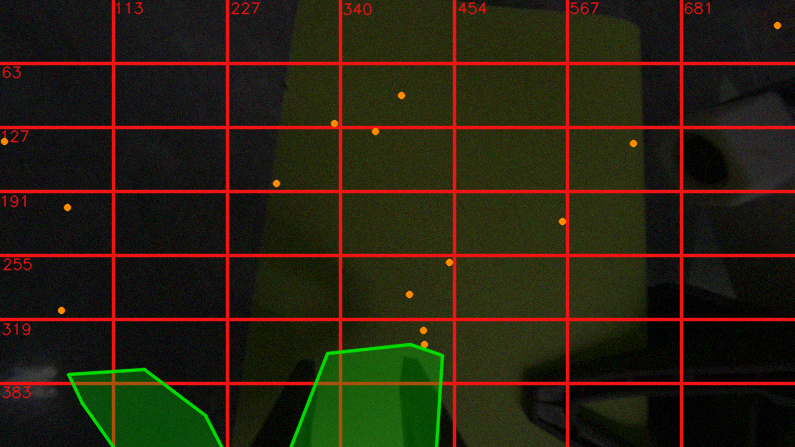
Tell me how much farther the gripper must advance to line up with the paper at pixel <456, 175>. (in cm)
4.9 centimeters.
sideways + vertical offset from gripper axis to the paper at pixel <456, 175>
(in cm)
3.5 centimeters right, then 3.8 centimeters up.
